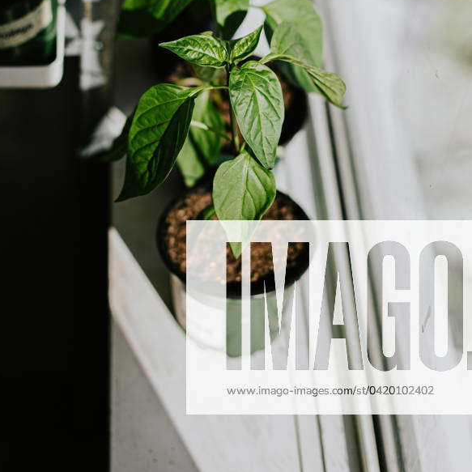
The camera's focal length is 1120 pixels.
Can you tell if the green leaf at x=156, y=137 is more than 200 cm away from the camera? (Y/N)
N
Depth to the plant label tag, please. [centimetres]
81.0
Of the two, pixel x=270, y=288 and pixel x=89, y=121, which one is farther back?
pixel x=89, y=121
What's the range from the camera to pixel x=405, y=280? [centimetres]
85.8
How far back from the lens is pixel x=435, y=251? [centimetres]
83.9
